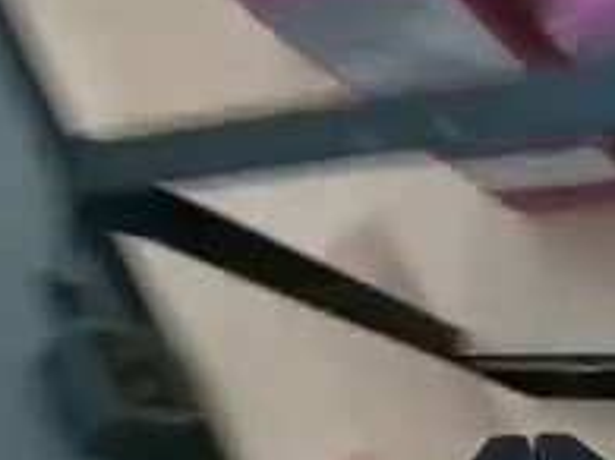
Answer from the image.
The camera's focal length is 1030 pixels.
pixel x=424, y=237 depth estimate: 36 cm.
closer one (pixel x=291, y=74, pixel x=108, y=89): Pixel x=291, y=74.
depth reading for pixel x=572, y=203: 27 cm.
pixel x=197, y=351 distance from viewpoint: 41 cm.
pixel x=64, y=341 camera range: 38 cm.
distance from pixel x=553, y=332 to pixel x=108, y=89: 29 cm.
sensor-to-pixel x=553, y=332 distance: 27 cm.
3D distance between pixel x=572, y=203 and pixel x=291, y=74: 18 cm.
